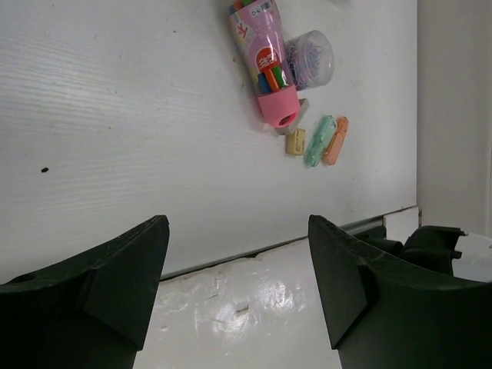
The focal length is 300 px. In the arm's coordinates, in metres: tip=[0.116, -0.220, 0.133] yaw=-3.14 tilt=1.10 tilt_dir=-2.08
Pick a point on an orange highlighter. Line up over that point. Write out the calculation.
Orange highlighter: pixel (330, 157)
Where the gripper would land: (130, 209)
Error right in the picture ≈ 0.280 m
Error up in the picture ≈ 0.062 m
Picture right, in the arm's axes = (cos(yaw), sin(yaw)) = (cos(-3.14), sin(-3.14)) = (-1.000, -0.002)
Picture up, in the arm's axes = (-sin(yaw), cos(yaw)) = (0.002, -1.000)
Move = error right × picture right + error up × picture up = 0.280 × (-1.000, -0.002) + 0.062 × (0.002, -1.000) = (-0.280, -0.063) m
New position = tip + move = (0.116, -0.220) + (-0.280, -0.063) = (-0.164, -0.283) m
Length of the move = √((-0.280)² + (-0.063)²) = 0.287 m
Lined up before the move (within 0.02 m)? 0.287 ≥ 0.02, so no
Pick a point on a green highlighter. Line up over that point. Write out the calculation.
Green highlighter: pixel (327, 128)
Where the gripper would land: (130, 209)
Error right in the picture ≈ 0.269 m
Error up in the picture ≈ 0.101 m
Picture right, in the arm's axes = (cos(yaw), sin(yaw)) = (cos(-3.14), sin(-3.14)) = (-1.000, -0.002)
Picture up, in the arm's axes = (-sin(yaw), cos(yaw)) = (0.002, -1.000)
Move = error right × picture right + error up × picture up = 0.269 × (-1.000, -0.002) + 0.101 × (0.002, -1.000) = (-0.269, -0.102) m
New position = tip + move = (0.116, -0.220) + (-0.269, -0.102) = (-0.153, -0.322) m
Length of the move = √((-0.269)² + (-0.102)²) = 0.288 m
Lined up before the move (within 0.02 m)? 0.288 ≥ 0.02, so no
